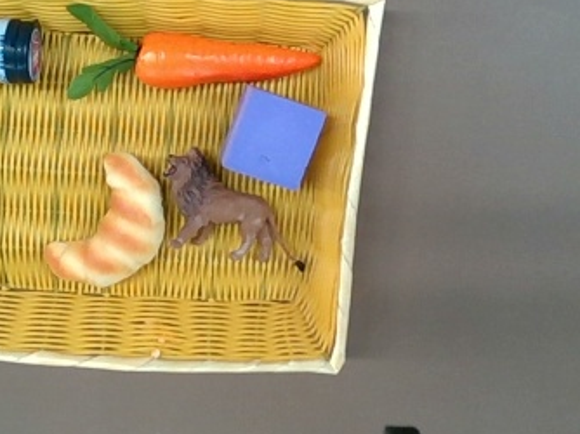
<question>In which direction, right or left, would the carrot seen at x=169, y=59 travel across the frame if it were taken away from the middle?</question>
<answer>left</answer>
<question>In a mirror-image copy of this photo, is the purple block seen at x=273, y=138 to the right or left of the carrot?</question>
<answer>left</answer>
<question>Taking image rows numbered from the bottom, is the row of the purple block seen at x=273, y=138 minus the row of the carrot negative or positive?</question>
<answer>negative</answer>
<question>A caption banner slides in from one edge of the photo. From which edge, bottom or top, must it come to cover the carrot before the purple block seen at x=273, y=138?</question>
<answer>top</answer>
